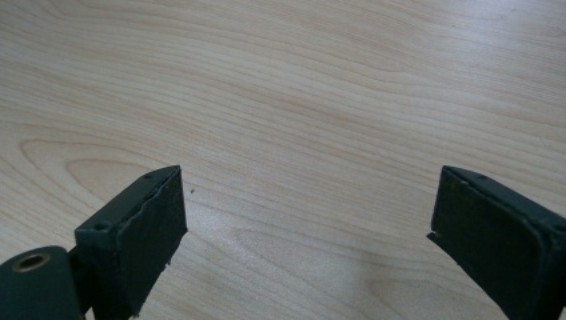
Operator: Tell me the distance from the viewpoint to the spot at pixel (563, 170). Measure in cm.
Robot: Roughly 14.6 centimeters from the viewpoint.
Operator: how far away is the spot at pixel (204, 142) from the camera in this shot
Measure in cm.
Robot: Roughly 14.4 centimeters from the viewpoint.
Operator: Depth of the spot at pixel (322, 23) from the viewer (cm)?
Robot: Estimated at 20.0 centimeters.
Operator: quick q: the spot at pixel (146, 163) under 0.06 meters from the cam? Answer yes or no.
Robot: no
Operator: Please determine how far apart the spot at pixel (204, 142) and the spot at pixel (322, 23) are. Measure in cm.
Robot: 12.2 centimeters or so.
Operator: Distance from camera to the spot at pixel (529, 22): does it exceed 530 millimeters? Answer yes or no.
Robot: no
